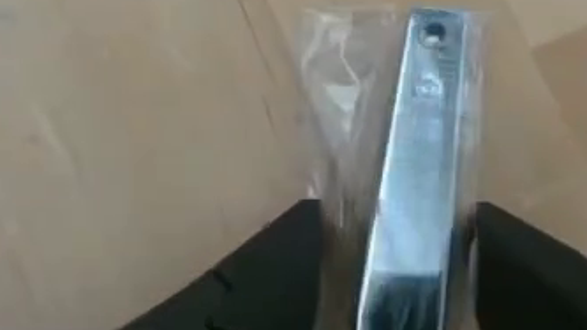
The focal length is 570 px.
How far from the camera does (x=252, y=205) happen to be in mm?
105

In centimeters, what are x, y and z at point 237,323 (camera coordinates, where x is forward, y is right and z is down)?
(6.4, -0.6, 1.7)

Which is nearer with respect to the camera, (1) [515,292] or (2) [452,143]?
(1) [515,292]

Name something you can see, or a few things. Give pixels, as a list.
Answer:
- clear sleeve (397, 173)

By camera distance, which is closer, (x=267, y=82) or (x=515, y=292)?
(x=515, y=292)

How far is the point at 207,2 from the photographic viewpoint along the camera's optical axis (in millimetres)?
109

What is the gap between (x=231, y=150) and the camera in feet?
0.348

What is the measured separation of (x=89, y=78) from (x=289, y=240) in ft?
0.169

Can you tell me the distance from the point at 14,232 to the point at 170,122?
0.109 ft

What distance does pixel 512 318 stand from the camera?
0.268ft

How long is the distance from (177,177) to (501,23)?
0.220ft

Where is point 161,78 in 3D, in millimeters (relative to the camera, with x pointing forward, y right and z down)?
(108, -24, -16)

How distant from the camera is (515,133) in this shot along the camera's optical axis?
103 mm

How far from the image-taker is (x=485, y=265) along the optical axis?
0.091 m

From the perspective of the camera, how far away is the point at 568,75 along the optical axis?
0.103 m

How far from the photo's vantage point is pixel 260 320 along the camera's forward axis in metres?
0.065
